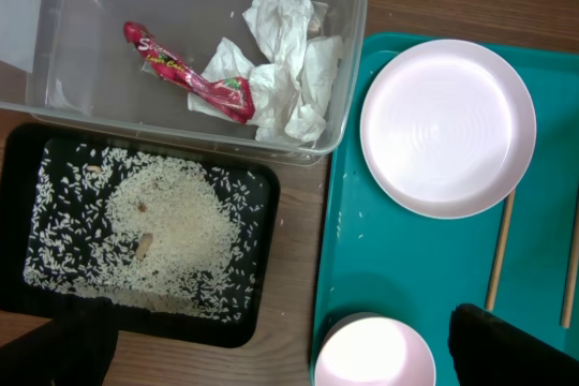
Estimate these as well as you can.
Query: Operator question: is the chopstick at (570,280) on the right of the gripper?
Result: Yes
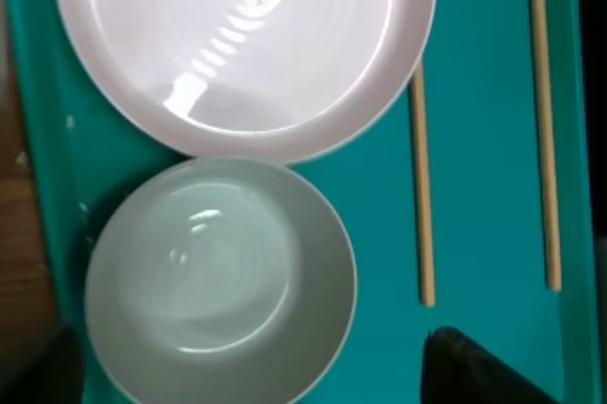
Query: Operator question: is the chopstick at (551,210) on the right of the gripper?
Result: Yes
